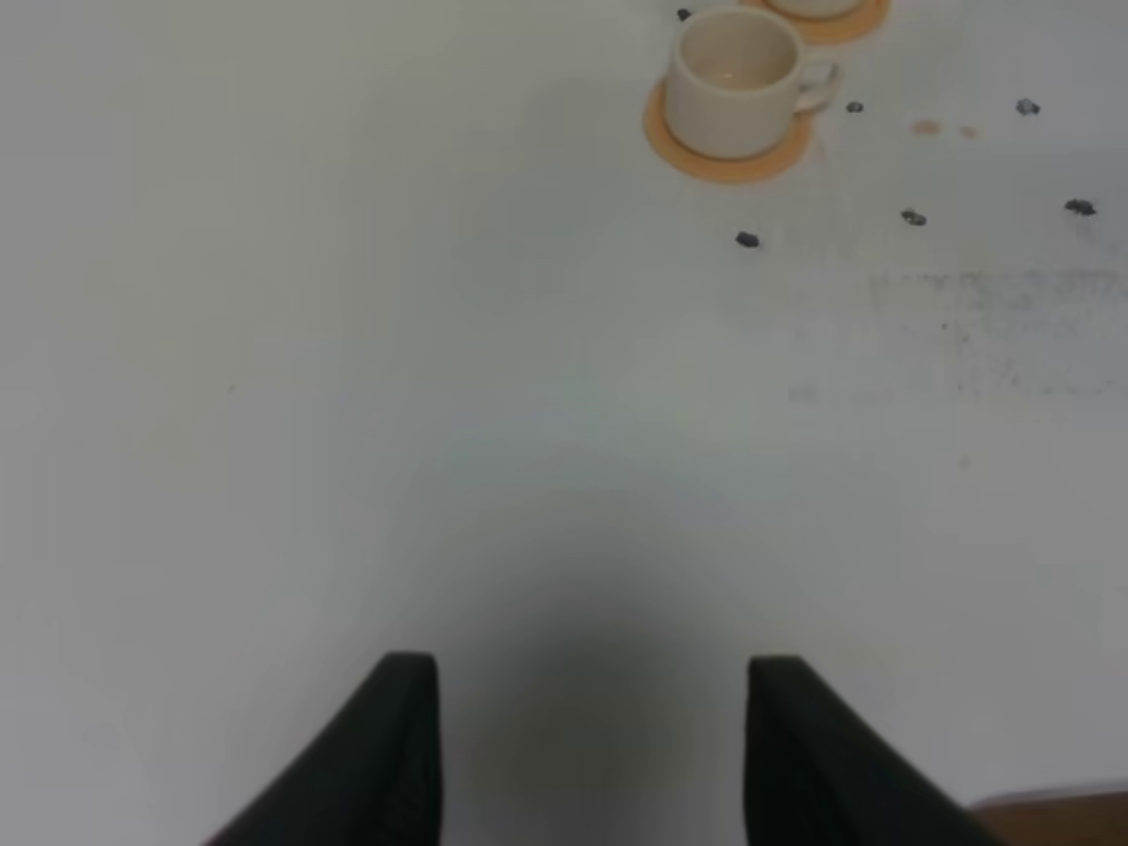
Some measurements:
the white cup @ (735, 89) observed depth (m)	0.48
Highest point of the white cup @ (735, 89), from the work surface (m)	0.04
